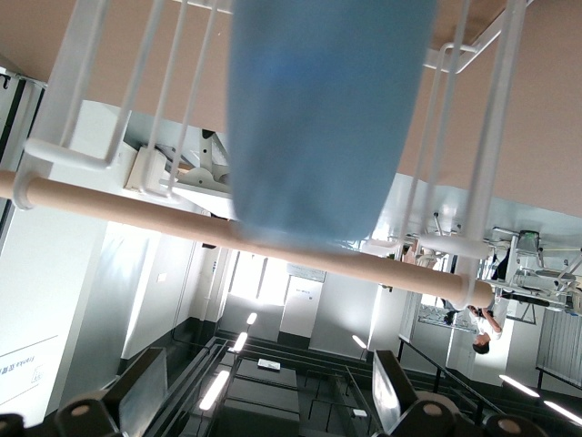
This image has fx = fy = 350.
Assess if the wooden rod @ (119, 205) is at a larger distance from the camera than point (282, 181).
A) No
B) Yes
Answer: B) Yes
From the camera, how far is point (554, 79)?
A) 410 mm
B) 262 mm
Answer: B) 262 mm
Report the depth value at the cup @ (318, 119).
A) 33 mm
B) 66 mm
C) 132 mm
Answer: C) 132 mm
